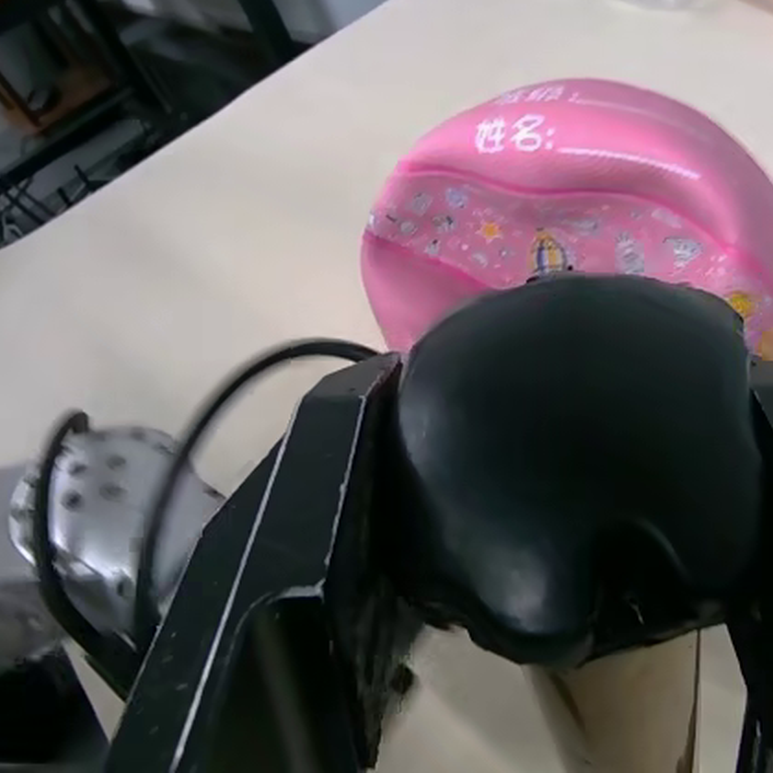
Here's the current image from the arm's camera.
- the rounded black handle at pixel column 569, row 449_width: 0.033 m
